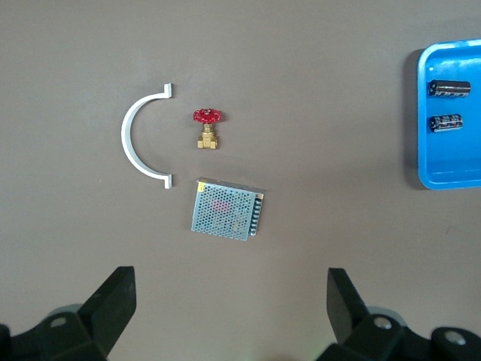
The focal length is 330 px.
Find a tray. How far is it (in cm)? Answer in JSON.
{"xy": [476, 155], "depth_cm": 62.1}
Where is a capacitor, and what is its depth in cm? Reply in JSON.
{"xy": [438, 87], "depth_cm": 57.7}
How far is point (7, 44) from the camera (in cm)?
61.5
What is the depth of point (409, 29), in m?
0.589
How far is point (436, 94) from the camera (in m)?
0.584
